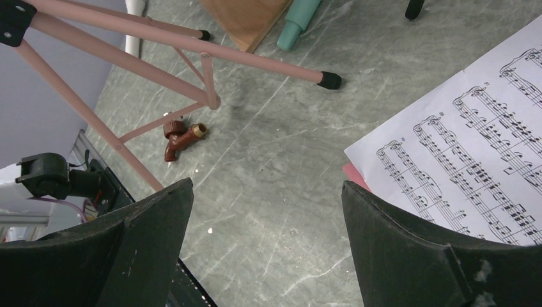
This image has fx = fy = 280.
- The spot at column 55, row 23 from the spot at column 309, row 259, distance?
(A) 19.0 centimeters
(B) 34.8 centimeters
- B
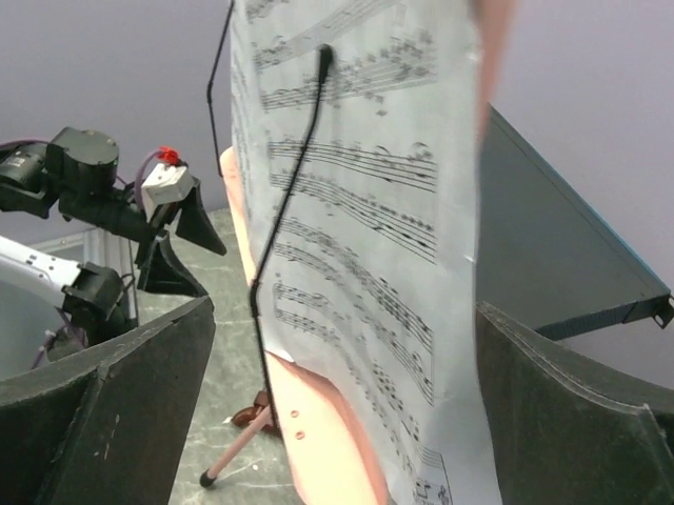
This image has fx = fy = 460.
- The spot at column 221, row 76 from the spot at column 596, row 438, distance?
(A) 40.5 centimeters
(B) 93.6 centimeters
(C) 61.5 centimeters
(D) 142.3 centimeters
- B
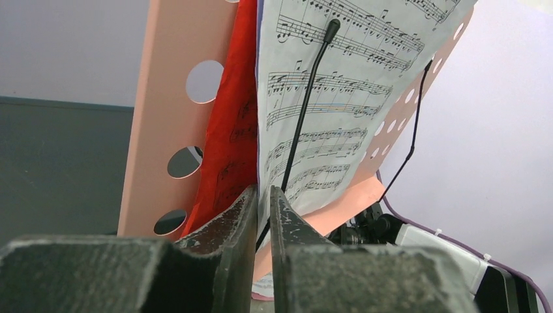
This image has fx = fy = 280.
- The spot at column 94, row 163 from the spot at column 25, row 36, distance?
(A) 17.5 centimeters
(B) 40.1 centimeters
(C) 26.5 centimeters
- C
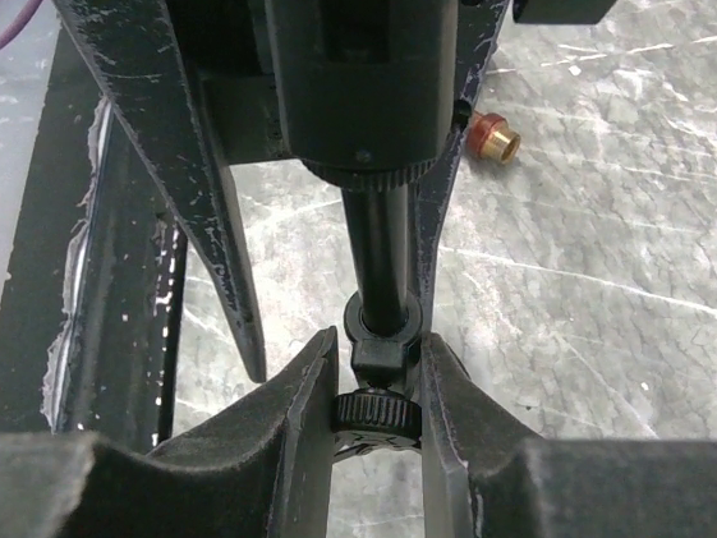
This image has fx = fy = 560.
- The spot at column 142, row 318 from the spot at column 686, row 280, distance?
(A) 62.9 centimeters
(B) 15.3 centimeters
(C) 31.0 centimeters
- C
